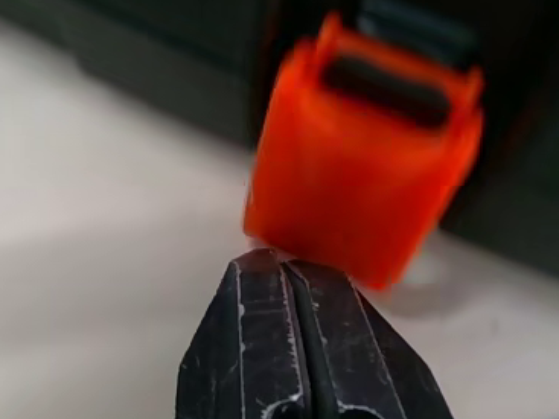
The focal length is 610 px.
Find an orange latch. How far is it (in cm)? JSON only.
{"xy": [372, 133], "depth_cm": 7.8}
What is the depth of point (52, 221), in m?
0.111
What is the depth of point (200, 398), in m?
0.064
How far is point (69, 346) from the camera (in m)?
0.101
